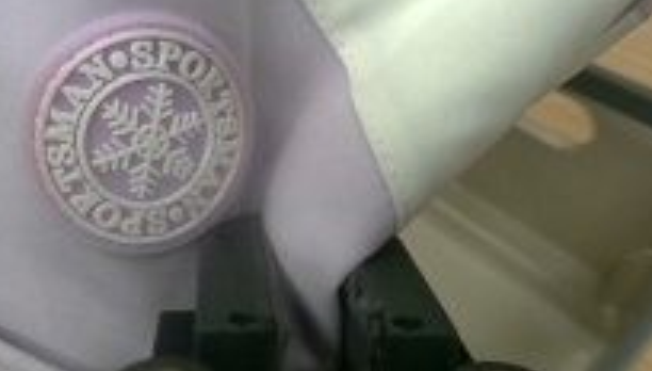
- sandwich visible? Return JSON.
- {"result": false}
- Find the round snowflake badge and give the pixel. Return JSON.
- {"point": [142, 132]}
